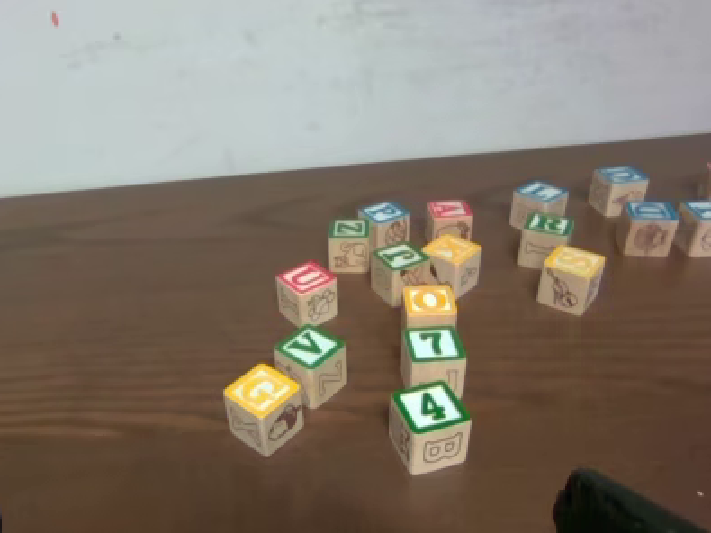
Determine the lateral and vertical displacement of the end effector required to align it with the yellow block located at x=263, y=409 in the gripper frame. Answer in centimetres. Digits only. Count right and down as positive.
[-0.4, 10.8]

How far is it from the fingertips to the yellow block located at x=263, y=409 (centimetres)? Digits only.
19.9

